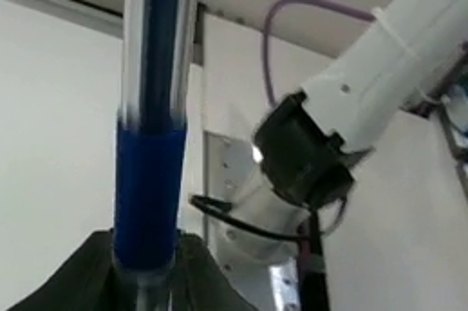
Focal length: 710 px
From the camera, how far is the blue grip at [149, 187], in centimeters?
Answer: About 11.2 cm.
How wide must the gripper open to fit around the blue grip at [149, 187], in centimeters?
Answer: Something like 1.0 cm.
